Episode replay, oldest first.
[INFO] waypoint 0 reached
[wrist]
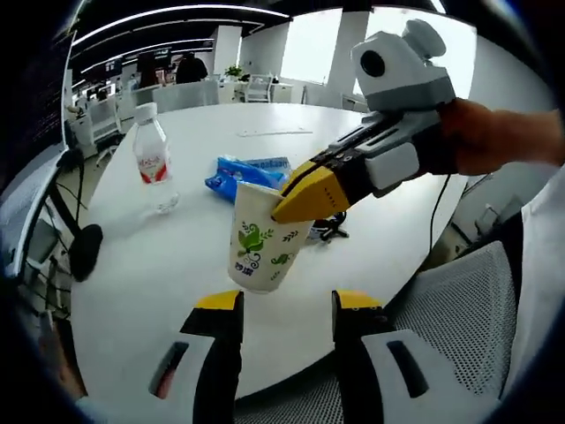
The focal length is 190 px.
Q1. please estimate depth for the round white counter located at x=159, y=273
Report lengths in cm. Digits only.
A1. 18.5

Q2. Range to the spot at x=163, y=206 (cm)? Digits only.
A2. 24.9

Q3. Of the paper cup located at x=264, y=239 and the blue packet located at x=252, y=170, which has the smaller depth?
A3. paper cup

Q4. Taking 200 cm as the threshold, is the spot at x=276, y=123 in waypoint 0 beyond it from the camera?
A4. No.

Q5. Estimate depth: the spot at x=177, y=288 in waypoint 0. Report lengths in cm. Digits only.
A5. 17.8

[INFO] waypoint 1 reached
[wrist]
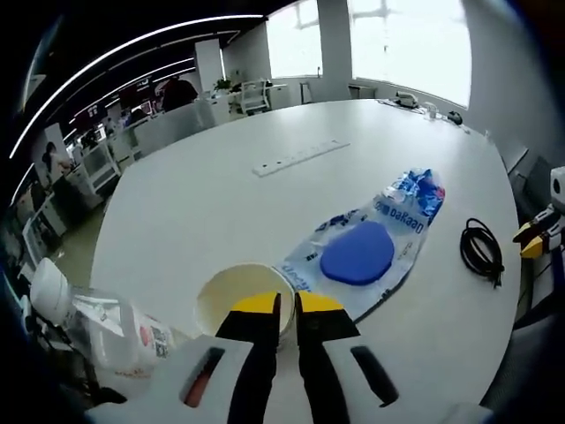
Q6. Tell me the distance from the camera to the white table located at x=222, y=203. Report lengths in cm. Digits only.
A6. 32.5

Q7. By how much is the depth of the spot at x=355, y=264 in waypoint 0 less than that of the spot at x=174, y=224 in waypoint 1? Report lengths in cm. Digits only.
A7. 4.3

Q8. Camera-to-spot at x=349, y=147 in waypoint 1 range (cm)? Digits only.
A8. 46.6

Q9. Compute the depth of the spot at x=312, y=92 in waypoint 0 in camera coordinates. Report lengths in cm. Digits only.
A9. 145.2

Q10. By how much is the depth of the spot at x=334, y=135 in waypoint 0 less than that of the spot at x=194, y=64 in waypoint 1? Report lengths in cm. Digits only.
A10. 304.8

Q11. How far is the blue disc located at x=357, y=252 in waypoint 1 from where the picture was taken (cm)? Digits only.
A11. 21.2

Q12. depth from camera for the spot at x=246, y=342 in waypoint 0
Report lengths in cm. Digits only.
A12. 15.2

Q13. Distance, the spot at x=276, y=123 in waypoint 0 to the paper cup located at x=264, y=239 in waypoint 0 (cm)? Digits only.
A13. 67.8

